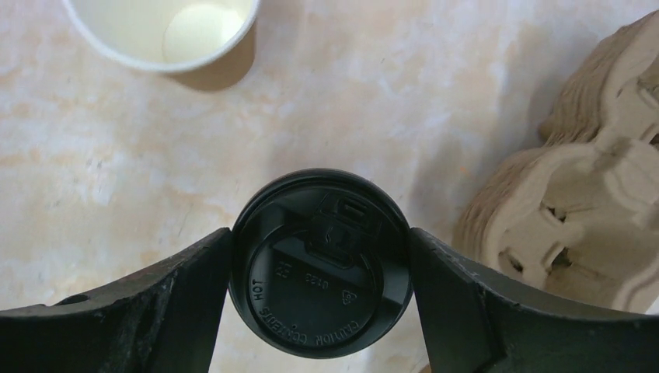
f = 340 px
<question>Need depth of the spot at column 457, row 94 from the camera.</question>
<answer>0.261 m</answer>
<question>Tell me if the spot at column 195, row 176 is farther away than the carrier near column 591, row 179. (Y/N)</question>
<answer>Y</answer>
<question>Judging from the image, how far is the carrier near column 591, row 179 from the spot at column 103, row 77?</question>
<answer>0.322 m</answer>
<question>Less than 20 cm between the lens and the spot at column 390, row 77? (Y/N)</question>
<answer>N</answer>
